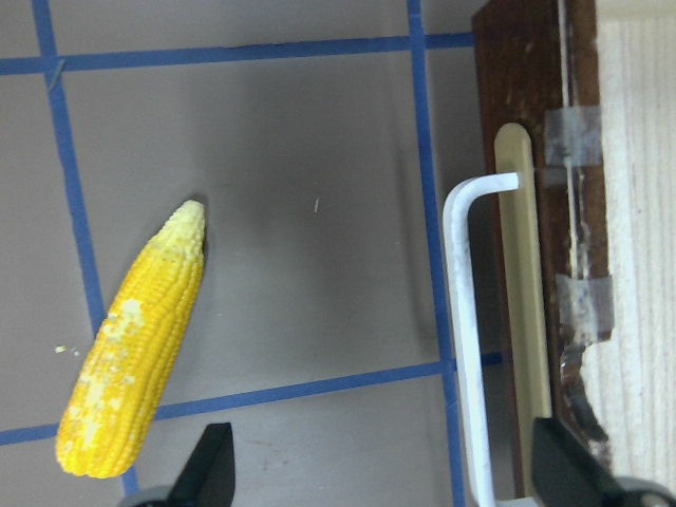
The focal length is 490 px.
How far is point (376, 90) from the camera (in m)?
0.34
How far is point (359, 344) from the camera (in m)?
0.36
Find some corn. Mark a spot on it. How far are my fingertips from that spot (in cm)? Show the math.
Where the fingertips would meet: at (378, 431), depth ≈ 16.0 cm
Corn: at (109, 414), depth ≈ 29.2 cm
Ahead = object depth - fingertip depth = 29.2 - 16.0 = 13.2 cm
Right of the fingertips ≈ -15.1 cm
Down from the fingertips ≈ 3.8 cm
Straight-line distance = √(ahead² + right² + down²) = √(13.2² + (-15.1)² + 3.8²) = 20.4 cm
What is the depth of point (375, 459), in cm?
37.5
